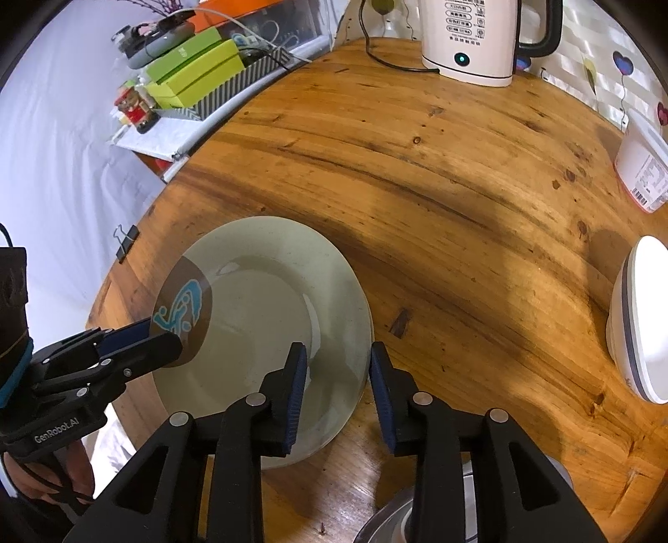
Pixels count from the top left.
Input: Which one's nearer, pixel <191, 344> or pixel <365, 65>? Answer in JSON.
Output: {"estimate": "pixel <191, 344>"}
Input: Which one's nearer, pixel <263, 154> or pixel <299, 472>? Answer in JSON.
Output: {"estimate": "pixel <299, 472>"}
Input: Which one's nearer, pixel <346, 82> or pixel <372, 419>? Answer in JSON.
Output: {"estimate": "pixel <372, 419>"}
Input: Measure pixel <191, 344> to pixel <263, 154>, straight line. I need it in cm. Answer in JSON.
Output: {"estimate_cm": 20.3}
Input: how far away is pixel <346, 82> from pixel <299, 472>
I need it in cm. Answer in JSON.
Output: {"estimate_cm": 42.5}
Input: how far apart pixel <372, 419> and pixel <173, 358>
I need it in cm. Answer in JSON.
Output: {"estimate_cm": 12.5}
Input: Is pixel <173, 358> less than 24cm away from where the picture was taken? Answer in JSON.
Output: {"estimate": true}
